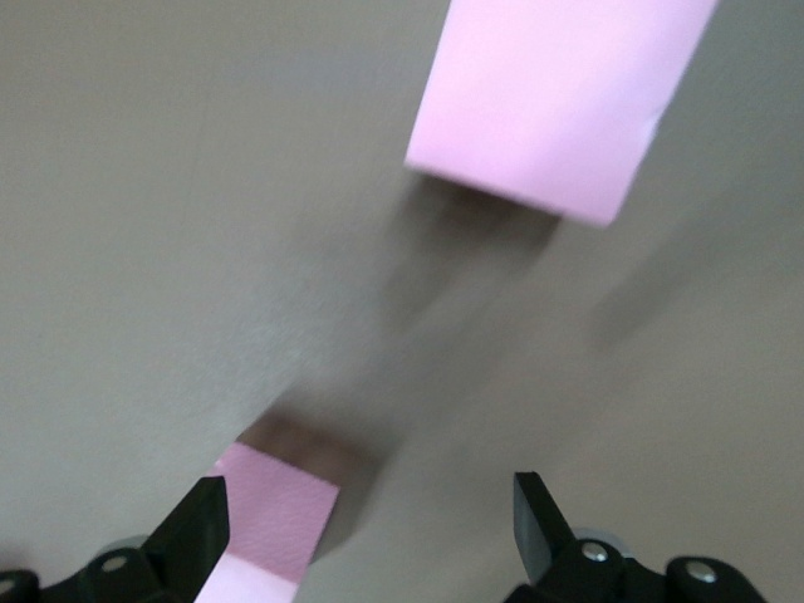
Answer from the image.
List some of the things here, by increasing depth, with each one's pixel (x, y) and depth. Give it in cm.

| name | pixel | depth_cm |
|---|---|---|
| pink block | [554, 106] | 12.0 |
| pink block | [279, 511] | 22.1 |

